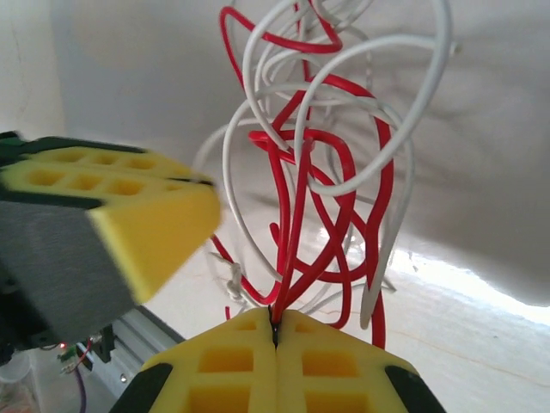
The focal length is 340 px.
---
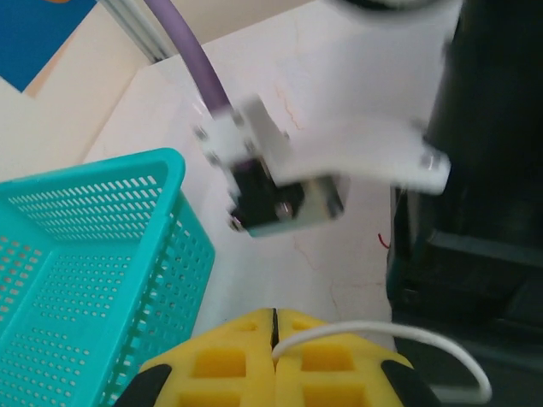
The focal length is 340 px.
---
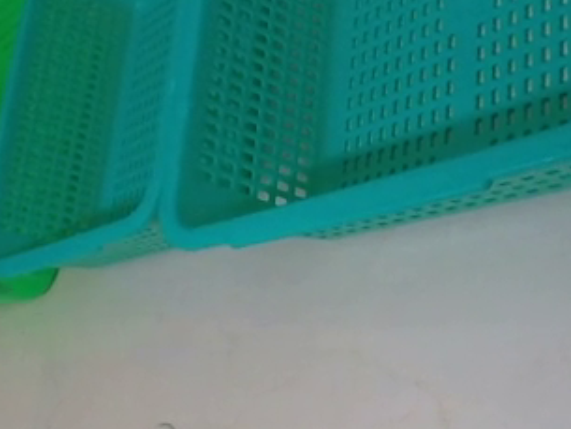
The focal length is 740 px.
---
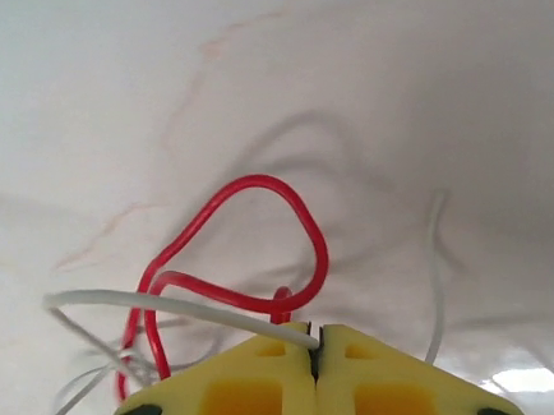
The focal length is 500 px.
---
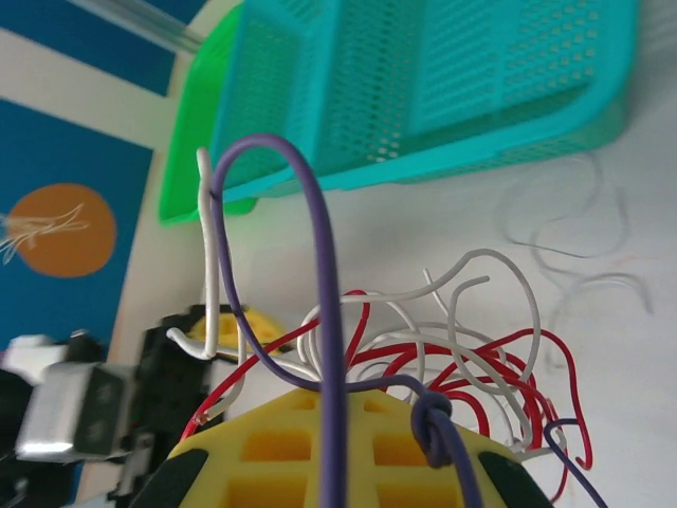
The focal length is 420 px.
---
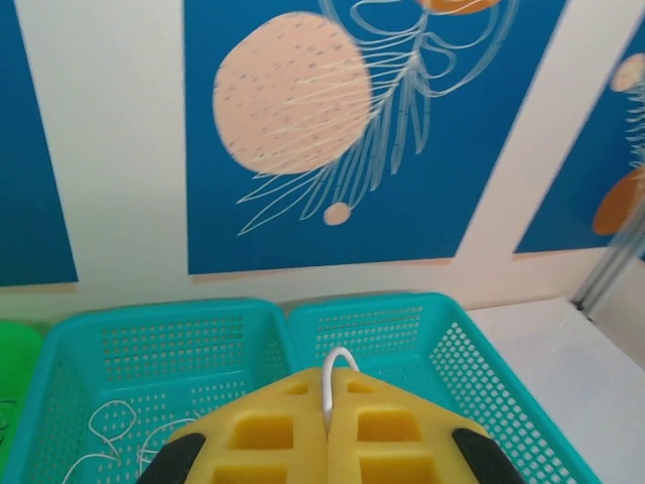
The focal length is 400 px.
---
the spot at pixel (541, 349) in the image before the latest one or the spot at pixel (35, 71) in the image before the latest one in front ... The spot at pixel (541, 349) in the image before the latest one.
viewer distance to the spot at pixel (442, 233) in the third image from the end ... 11.7 centimetres.
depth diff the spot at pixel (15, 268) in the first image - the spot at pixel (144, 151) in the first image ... -3.6 centimetres.
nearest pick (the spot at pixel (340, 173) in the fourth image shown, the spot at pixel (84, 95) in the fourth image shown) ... The spot at pixel (340, 173) in the fourth image shown.
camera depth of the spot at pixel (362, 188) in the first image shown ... 12.7 centimetres.
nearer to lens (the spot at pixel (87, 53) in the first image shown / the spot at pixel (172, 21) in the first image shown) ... The spot at pixel (172, 21) in the first image shown.
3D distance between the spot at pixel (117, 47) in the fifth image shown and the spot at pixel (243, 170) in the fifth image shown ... 40.8 centimetres.
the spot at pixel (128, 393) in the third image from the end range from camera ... 15.8 centimetres.
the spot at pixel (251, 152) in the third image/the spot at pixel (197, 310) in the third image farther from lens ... The spot at pixel (197, 310) in the third image.
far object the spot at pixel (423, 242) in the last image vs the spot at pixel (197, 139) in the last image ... The spot at pixel (423, 242) in the last image.
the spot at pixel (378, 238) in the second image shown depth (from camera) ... 25.2 centimetres.
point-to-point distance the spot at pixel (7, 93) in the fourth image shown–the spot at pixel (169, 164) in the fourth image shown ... 5.8 centimetres.
